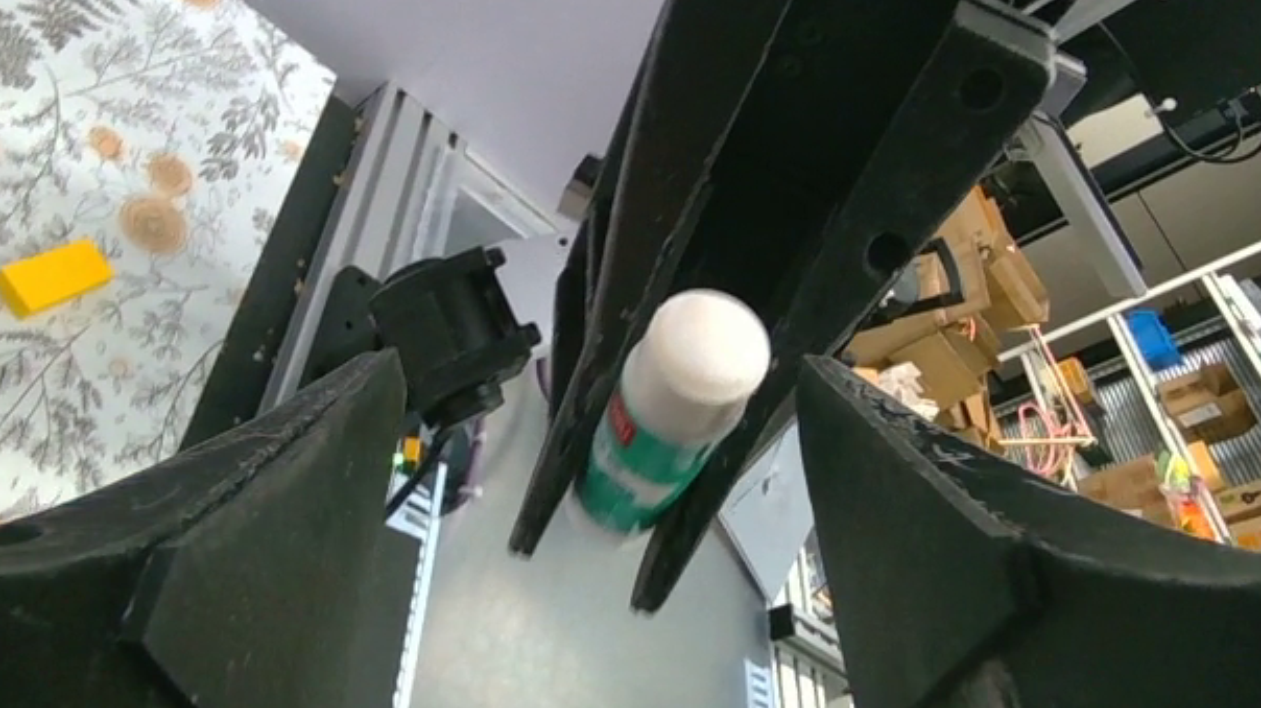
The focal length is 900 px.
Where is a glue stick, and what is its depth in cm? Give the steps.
Pixel: (698, 358)
Opposite edges: (619, 384), (717, 441)
Apparent size = sqrt((717 - 619)**2 + (441 - 384)**2) = 113 px
True size ~ 1.7 cm
Distance from the camera = focal length * true size / apparent size = 900 * 1.7 / 113 = 13.5 cm
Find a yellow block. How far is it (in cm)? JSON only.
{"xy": [65, 272], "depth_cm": 45.5}
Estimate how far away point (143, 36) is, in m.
0.58
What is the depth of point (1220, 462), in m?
3.45
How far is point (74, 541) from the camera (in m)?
0.07
